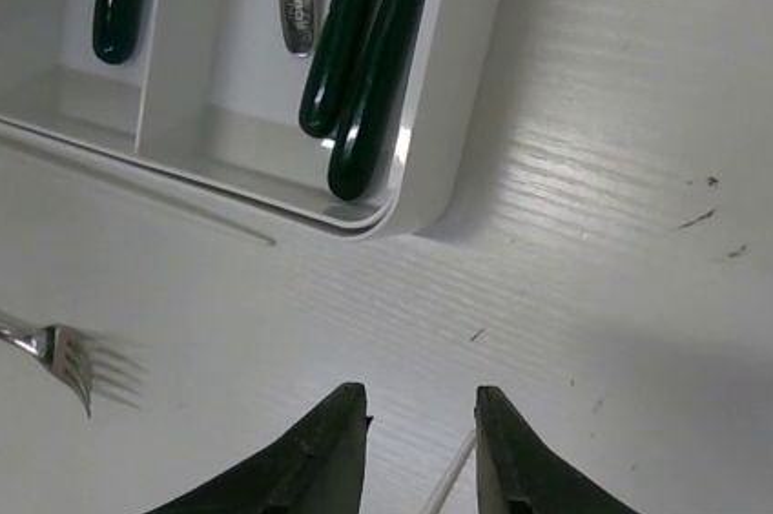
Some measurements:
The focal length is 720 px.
- Is the target, the silver fork at pixel (72, 354), left or right of where the fingers are?
1) left
2) right
- 1)
- Estimate how much forward motion is left before the fingertips come level with the silver fork at pixel (72, 354).
1) 4.4 in
2) 2.3 in
- 1)
- Tell me the sideways offset of the white tray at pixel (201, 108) relative to the end effector.
1) 3.4 in to the left
2) 3.4 in to the right
- 1)
- How far ahead of the fingertips, along the gripper's axis, is the white tray?
1) 3.8 in
2) 5.7 in
3) 2.5 in
4) 8.6 in
- 2)
